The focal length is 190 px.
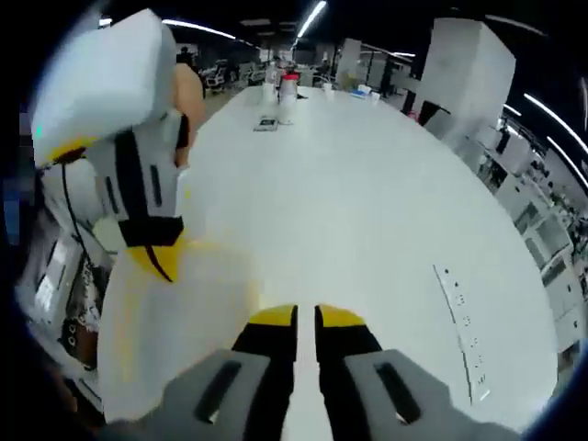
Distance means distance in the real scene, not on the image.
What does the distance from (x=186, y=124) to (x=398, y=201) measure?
1.319 ft

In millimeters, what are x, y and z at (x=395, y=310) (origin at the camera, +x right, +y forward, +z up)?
(123, 223, -121)

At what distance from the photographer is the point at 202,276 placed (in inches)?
8.93

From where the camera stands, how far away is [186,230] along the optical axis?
0.898 ft

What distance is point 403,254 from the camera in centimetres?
29.0

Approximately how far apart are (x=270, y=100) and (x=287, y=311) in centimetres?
105.1

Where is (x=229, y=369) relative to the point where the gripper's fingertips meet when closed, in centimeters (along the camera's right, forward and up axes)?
(-3.7, -8.0, 0.5)

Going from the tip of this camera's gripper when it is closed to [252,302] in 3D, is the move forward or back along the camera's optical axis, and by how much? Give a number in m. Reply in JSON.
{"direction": "forward", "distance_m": 0.087}

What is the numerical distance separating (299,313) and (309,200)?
0.203 m

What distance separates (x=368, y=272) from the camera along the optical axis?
0.262 meters

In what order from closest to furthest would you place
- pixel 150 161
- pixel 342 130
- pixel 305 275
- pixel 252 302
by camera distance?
pixel 150 161
pixel 252 302
pixel 305 275
pixel 342 130

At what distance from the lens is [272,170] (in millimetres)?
406

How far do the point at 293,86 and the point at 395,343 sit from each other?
3.101 feet

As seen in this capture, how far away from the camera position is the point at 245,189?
1.166ft

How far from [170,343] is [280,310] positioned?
0.618 feet

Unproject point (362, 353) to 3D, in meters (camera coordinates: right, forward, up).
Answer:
(0.023, 0.062, -0.053)

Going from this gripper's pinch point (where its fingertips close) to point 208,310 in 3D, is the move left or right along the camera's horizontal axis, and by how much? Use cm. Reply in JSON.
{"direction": "left", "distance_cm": 12.9}

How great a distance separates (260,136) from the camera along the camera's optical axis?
0.529m

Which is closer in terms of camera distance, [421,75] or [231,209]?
[231,209]

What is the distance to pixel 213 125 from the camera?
1.941ft

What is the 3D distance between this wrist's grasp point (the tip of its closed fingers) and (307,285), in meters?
0.116

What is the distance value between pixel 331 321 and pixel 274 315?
29 millimetres

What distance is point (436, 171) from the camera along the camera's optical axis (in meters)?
0.540

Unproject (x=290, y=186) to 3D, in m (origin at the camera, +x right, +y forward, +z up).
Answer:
(-0.028, 0.375, 0.069)

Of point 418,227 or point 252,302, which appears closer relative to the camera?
point 252,302

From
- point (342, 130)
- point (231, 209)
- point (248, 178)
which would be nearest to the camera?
point (231, 209)

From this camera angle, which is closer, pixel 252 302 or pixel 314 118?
pixel 252 302
